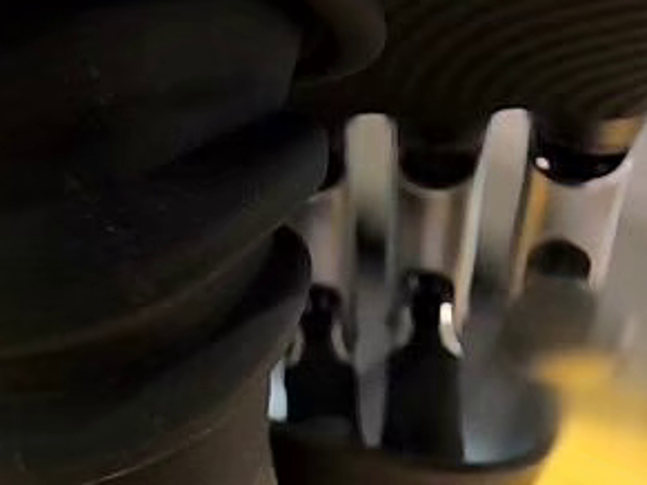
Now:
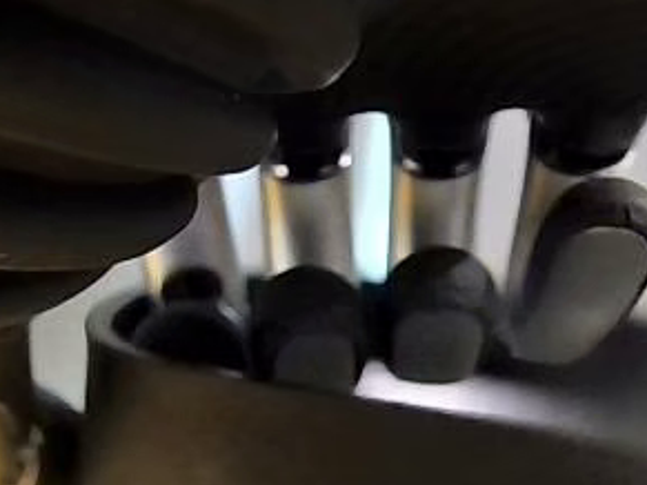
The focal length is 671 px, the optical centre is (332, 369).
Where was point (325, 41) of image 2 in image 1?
on the gripper
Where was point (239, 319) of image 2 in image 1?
on the gripper
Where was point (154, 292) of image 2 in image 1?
on the gripper
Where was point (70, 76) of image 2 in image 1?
on the gripper
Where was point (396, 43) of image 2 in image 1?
on the gripper
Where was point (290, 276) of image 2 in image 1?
on the gripper
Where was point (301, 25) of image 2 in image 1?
on the gripper
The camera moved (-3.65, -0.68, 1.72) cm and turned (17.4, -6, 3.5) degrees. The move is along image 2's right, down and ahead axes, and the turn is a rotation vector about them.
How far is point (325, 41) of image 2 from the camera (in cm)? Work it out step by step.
Same point in image 1: it moves with the camera, so can't triangulate
Depth by eye ≈ 6.4 cm
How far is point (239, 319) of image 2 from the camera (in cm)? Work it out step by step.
Same point in image 1: it moves with the camera, so can't triangulate
Depth by eye ≈ 11.5 cm
